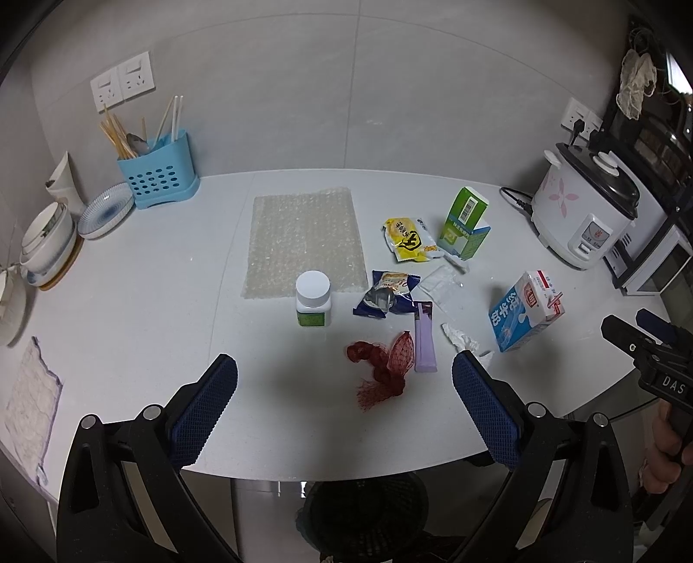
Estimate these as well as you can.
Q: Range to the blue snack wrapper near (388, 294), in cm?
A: 31.8 cm
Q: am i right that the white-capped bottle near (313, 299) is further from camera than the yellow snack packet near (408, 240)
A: no
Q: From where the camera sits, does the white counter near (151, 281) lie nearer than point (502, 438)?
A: no
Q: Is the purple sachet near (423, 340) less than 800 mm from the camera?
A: yes
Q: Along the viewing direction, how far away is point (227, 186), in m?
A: 0.487 m
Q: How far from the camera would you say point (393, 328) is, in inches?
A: 13.2 in
